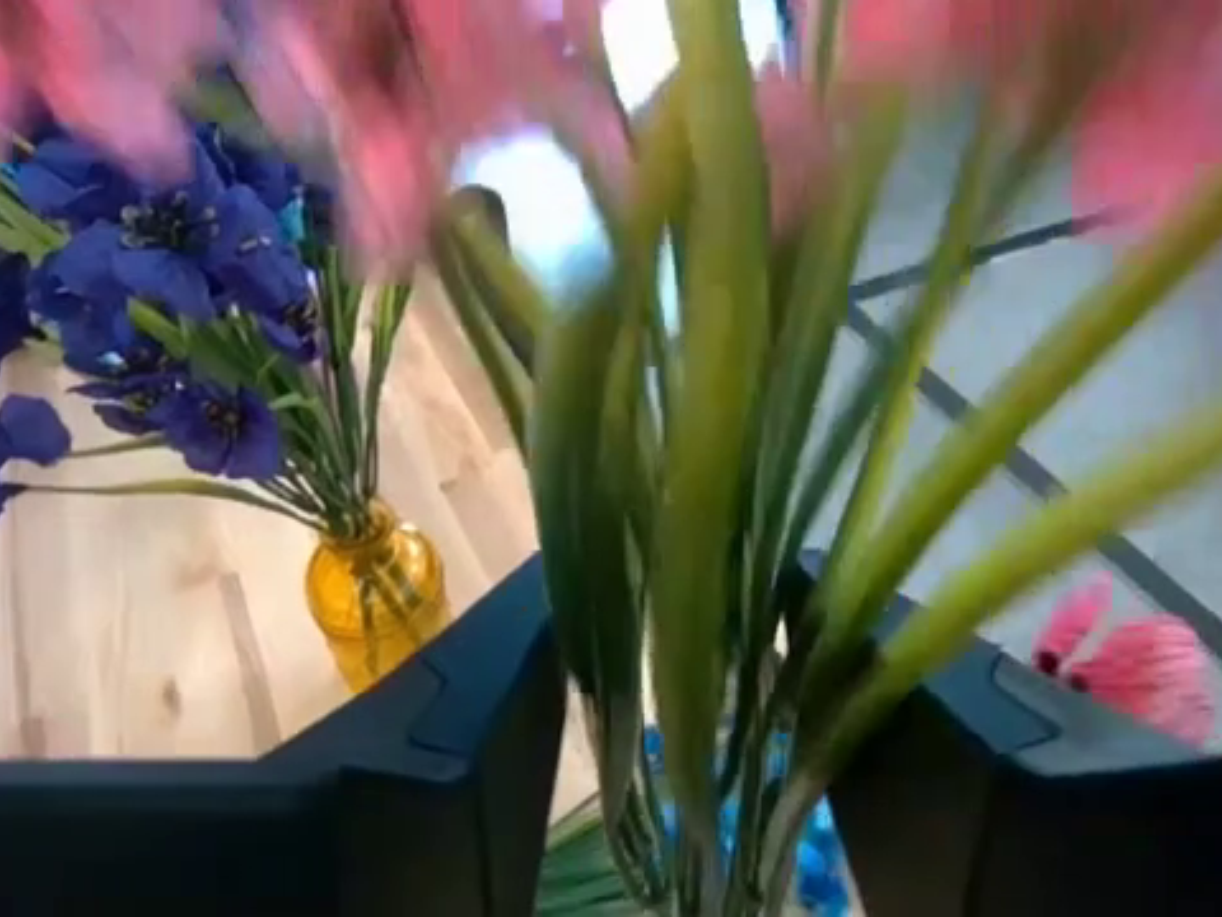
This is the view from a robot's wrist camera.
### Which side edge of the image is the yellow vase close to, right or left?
Left

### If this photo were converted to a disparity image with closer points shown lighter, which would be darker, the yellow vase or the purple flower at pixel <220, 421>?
The yellow vase

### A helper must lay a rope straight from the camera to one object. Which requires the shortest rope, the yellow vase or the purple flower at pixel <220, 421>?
The purple flower

